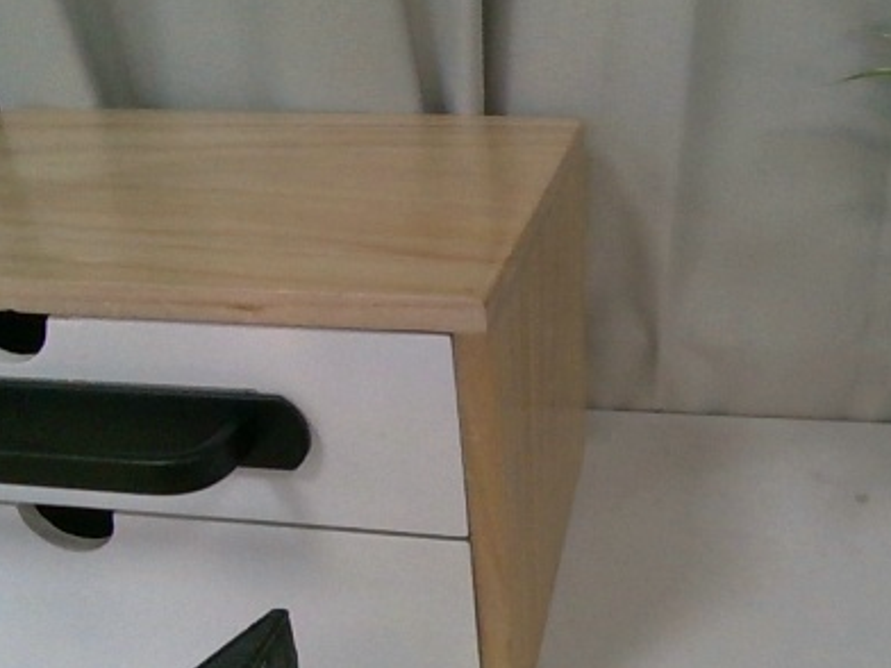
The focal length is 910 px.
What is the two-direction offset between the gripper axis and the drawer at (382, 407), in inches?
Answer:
left by 2.8, down by 2.9
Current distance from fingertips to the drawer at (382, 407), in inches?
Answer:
8.3
